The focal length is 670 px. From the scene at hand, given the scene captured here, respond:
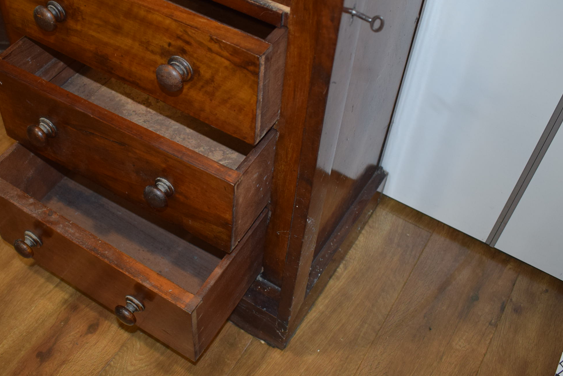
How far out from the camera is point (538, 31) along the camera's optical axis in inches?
39.5

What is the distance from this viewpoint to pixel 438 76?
3.80 feet

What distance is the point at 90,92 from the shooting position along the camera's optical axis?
1.08 metres

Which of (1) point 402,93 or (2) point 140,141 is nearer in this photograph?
(2) point 140,141

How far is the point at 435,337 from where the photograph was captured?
128 centimetres

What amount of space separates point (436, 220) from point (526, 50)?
503 millimetres

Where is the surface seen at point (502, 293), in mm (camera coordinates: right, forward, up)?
(431, 1355, -205)

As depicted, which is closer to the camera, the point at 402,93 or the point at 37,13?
the point at 37,13

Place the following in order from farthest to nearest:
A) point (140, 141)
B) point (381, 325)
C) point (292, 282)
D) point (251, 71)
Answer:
point (381, 325)
point (292, 282)
point (140, 141)
point (251, 71)

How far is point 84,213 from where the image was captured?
1195 mm

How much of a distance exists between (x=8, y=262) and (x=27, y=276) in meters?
0.05

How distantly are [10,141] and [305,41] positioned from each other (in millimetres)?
968

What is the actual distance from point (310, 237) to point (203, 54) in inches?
15.1

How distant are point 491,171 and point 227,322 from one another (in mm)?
561

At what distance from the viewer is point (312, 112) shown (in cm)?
82

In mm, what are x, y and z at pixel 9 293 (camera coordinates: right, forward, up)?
(-518, 1250, -202)

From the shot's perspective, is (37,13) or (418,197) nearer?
(37,13)

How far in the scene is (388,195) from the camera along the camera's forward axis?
4.72ft

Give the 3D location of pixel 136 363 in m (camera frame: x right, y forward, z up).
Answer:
(-0.26, 1.19, -0.31)

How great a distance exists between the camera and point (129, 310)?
1.01m

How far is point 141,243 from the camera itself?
1172mm

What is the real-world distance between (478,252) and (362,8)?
31.0 inches

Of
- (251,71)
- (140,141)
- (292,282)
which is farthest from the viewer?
(292,282)
